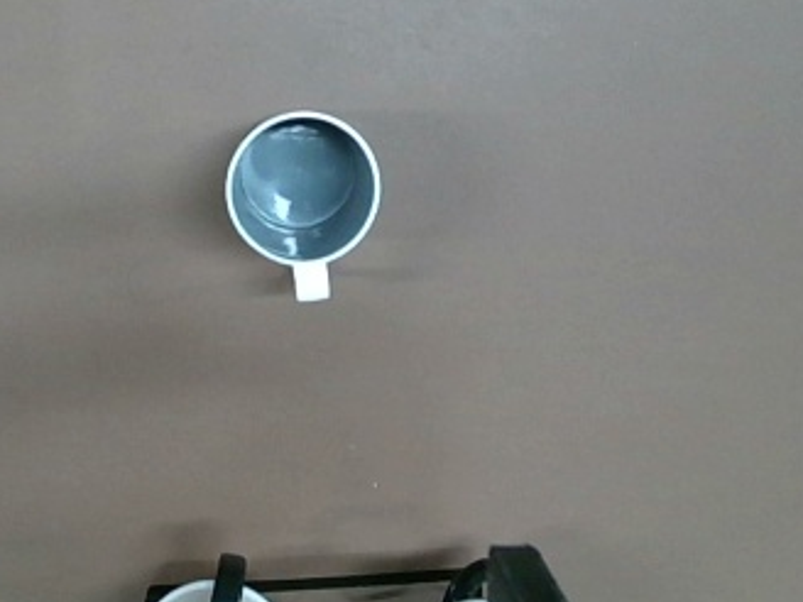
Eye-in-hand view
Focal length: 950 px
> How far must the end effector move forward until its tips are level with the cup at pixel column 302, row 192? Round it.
44cm
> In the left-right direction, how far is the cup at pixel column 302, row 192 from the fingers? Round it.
right by 3cm
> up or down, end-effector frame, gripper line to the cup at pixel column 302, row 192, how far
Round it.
up by 3cm
